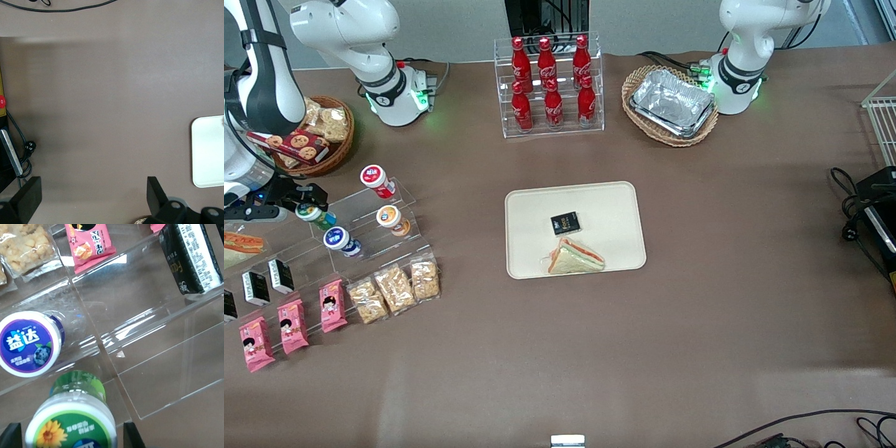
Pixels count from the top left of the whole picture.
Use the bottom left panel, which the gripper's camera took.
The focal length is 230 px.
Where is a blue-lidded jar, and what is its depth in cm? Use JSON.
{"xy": [28, 343], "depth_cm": 18.6}
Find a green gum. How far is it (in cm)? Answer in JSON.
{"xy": [71, 438], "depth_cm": 13.1}
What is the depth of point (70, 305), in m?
0.345
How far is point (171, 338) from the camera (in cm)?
35.7
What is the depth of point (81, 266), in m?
0.289
